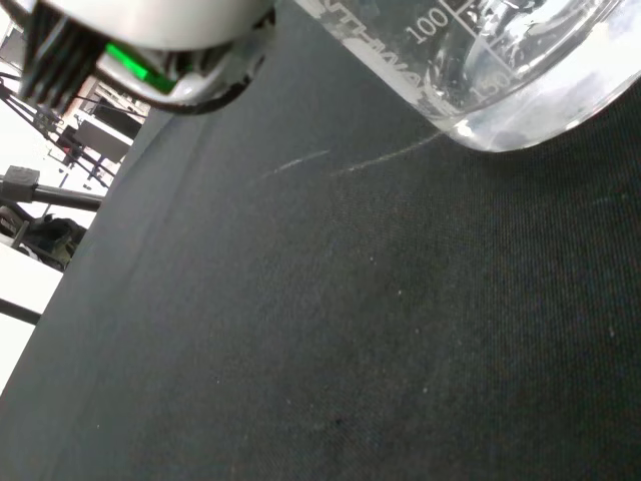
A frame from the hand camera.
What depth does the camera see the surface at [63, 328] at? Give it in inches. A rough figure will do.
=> 17 inches
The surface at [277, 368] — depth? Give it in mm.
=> 170 millimeters
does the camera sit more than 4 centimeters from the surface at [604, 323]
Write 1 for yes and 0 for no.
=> 1
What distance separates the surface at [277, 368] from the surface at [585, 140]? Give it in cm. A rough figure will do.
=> 10 centimeters
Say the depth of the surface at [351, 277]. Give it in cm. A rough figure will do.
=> 16 centimeters
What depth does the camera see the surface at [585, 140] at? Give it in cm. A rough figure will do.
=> 12 centimeters
